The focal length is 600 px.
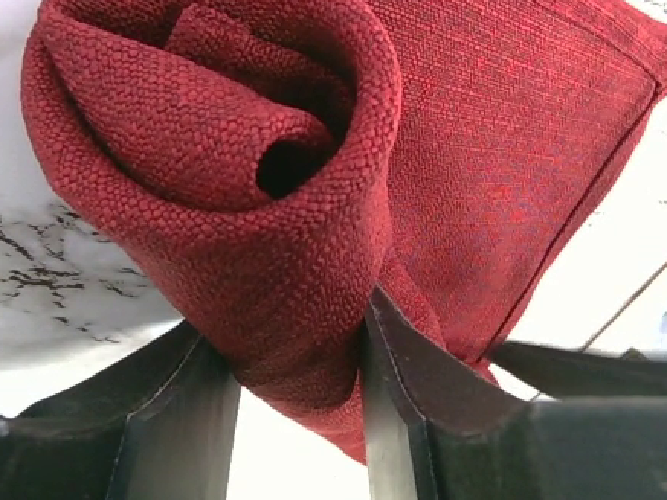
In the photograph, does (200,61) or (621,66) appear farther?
(621,66)

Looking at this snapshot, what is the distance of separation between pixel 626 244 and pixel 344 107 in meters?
0.251

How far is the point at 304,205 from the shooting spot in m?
0.086

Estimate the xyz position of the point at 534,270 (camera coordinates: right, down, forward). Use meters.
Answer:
(0.082, 0.008, 0.246)

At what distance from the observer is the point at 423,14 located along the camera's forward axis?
124mm

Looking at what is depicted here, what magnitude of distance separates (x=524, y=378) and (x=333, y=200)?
0.148 metres

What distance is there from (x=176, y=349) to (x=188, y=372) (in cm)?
1.0

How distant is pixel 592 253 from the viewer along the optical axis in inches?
11.06

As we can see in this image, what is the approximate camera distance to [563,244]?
0.243 metres

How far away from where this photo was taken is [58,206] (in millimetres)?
107

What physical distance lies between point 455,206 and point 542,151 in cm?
3.8

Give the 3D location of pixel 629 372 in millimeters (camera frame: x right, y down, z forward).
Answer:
(85, 35, 174)

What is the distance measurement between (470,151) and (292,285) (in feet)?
0.291

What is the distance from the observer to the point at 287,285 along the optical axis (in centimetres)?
9.6

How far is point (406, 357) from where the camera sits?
0.316 ft

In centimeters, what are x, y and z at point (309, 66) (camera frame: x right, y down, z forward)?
(-0.4, -3.0, 9.6)

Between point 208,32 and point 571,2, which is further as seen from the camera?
point 571,2

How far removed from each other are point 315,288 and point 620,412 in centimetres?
6.8

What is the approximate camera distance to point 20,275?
112mm

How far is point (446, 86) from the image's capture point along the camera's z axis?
142 mm

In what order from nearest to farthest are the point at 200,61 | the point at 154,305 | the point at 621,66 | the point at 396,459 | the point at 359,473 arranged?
the point at 396,459 → the point at 200,61 → the point at 154,305 → the point at 621,66 → the point at 359,473

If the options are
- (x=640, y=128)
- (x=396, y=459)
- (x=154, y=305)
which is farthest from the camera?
(x=640, y=128)

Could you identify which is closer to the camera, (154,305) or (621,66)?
(154,305)
